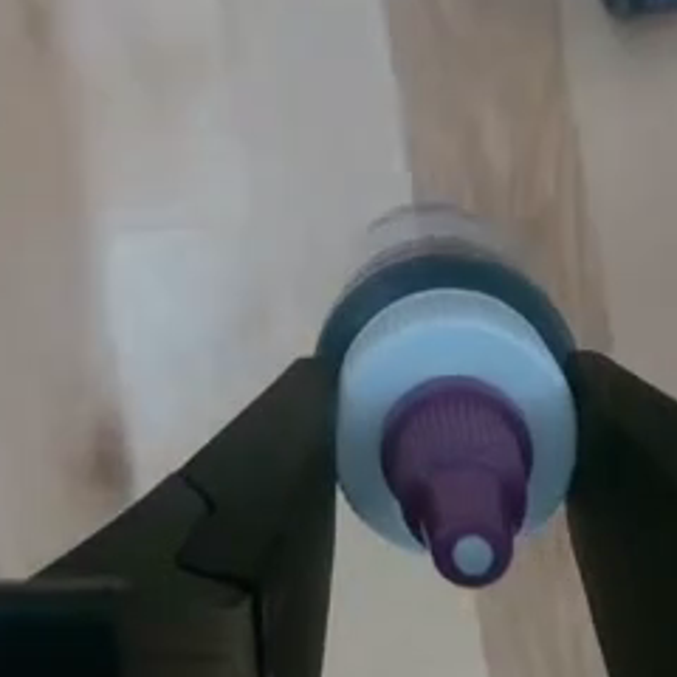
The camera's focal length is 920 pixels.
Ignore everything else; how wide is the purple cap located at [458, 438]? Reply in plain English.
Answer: The estimated width of the purple cap located at [458, 438] is 1.4cm.
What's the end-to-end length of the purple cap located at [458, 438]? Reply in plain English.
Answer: Measured end to end, the purple cap located at [458, 438] is approximately 2.0cm.
